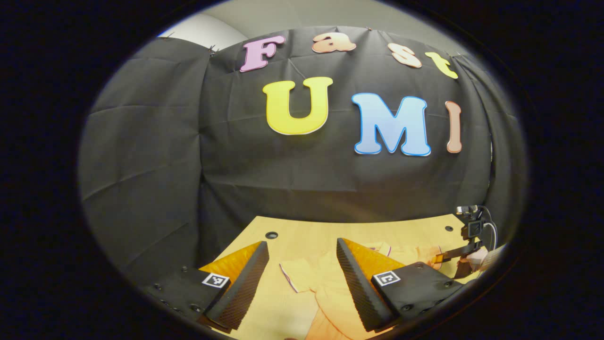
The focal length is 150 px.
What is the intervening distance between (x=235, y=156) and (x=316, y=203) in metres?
0.549

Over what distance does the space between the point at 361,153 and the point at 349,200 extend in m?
0.270

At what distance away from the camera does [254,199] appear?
826 millimetres

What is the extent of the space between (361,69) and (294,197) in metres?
0.898

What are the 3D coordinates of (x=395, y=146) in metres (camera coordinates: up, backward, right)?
(0.152, -0.624, 0.460)

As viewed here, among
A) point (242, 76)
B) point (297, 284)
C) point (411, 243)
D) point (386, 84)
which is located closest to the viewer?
point (297, 284)

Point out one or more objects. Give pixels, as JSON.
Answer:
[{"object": "orange shirt", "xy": [325, 287]}]

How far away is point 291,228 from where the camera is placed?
0.714 meters

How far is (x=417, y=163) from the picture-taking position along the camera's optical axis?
60.5cm

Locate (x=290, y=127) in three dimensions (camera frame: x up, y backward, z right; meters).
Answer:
(0.266, -0.738, -0.056)

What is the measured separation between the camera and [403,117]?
0.589 m

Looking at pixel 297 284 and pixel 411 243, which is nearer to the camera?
pixel 297 284

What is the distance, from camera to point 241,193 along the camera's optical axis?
836 mm

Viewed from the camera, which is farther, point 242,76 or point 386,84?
point 242,76

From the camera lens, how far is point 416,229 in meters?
0.560

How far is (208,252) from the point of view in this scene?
33.11 inches

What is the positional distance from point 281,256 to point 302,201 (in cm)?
34.0

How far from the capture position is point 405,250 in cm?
44.0
